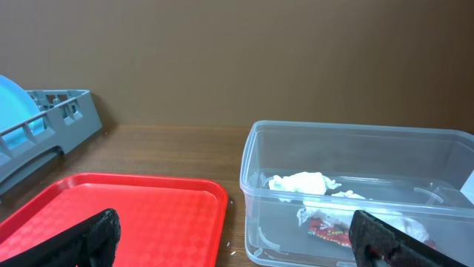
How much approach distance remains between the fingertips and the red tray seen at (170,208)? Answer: 8.2in
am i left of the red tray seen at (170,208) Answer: nope
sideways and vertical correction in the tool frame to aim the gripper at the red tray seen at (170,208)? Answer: left by 3.9in; down by 7.2in
